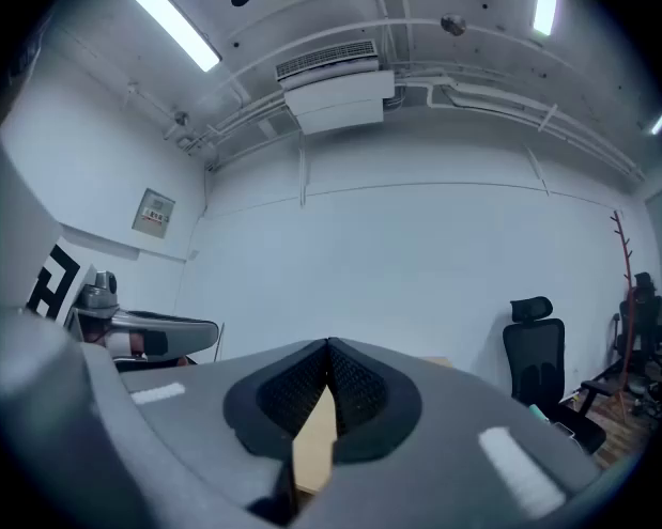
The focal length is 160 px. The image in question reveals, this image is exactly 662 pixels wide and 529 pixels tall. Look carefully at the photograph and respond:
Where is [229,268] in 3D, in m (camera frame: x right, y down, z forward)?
(-1.170, 0.055, 1.694)

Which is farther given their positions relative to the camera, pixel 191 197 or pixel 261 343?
pixel 191 197

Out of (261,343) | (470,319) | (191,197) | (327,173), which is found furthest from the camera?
(191,197)

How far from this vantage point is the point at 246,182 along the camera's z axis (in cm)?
191.2

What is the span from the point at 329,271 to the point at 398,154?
4.517 ft

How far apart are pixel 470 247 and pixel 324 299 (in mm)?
1267

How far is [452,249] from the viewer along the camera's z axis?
3.630 ft

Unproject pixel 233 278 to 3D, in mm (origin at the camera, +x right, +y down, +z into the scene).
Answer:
(-1081, 159, 1646)

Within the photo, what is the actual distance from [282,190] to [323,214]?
2.052 feet

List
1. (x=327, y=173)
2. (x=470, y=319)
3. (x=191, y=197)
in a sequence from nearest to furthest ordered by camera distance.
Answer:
1. (x=470, y=319)
2. (x=327, y=173)
3. (x=191, y=197)

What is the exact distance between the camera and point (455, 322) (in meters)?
1.002

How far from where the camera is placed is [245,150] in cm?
186.0

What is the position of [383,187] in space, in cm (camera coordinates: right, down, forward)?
(48.4, -70.8, 136.9)

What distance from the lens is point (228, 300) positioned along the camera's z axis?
5.289ft

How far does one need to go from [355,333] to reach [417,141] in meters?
2.002

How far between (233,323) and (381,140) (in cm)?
256.0

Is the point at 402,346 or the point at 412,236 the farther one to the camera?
the point at 412,236

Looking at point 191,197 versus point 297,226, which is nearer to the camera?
point 297,226

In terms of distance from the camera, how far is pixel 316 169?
1.631m

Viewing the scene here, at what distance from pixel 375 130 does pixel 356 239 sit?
1397 mm

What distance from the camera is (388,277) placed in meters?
1.213

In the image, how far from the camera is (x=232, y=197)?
6.371ft

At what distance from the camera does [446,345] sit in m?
0.985
